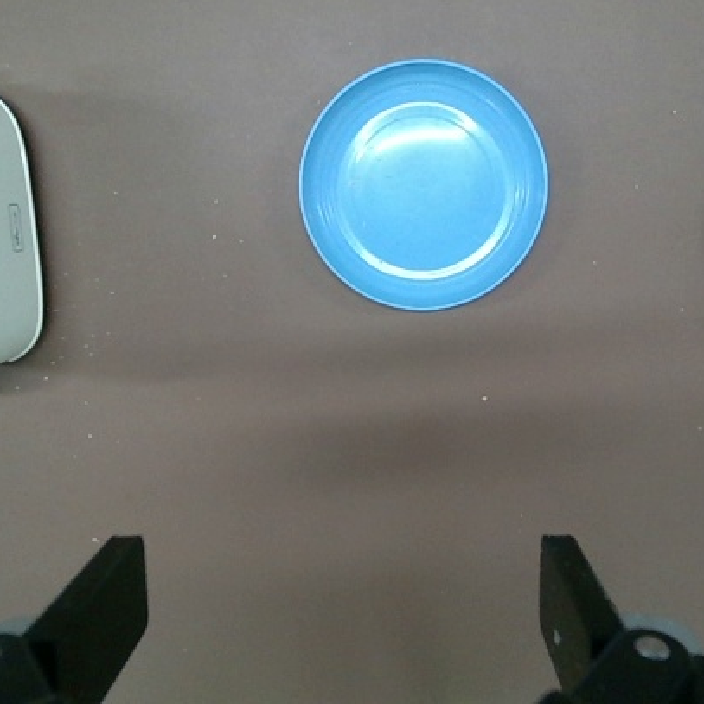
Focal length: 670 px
Input: In the gripper's frame of reference, is the blue plate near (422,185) up or down from the jaws' axis, and how much (centimeters)? Count down as positive.
Output: -11.8
Input: Sideways adjustment for the blue plate (centimeters)? Positive means right.
Output: +3.8
Input: How much does the wrist need to advance for the fingertips to be even with the blue plate (centimeters)?
Output: 39.8
